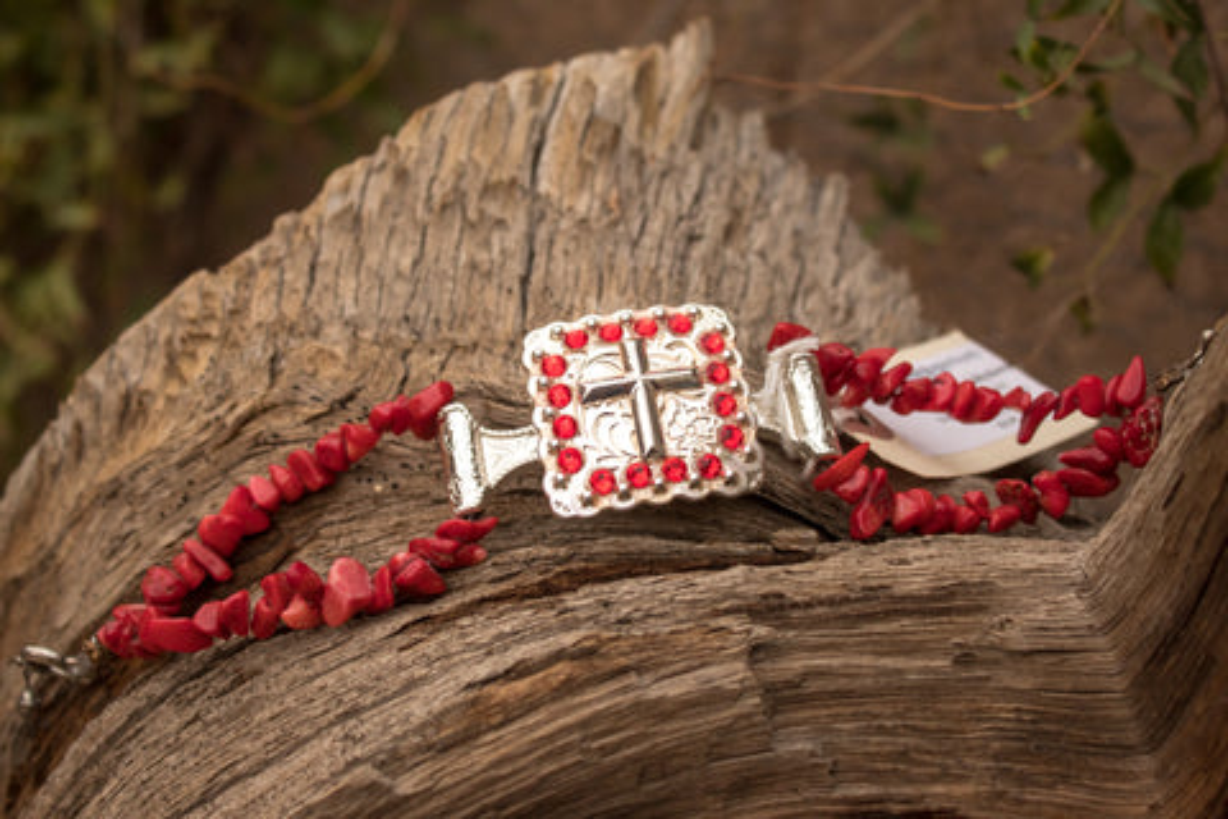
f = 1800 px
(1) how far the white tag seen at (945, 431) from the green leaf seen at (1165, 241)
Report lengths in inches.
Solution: 2.7
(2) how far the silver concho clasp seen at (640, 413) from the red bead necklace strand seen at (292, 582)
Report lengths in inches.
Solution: 2.6
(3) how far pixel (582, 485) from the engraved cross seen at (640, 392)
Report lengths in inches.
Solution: 0.8
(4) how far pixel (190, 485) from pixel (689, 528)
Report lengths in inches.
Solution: 3.7
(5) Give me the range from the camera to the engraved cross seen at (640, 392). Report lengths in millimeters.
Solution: 318
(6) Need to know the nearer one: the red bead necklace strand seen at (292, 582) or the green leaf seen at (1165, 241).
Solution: red bead necklace strand
